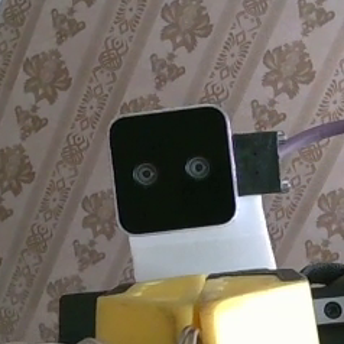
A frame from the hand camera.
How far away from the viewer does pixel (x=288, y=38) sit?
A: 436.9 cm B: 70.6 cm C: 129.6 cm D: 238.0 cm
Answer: B
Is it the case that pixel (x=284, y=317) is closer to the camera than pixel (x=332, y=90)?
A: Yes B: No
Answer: A
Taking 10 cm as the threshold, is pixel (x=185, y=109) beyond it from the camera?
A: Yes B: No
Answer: A
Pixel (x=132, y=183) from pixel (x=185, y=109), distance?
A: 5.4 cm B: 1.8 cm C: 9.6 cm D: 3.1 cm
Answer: D
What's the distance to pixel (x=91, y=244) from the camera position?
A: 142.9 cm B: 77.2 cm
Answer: B
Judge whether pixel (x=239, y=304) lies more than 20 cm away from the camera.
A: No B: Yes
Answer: A
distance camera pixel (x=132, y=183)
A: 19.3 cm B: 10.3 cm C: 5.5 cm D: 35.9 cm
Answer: A
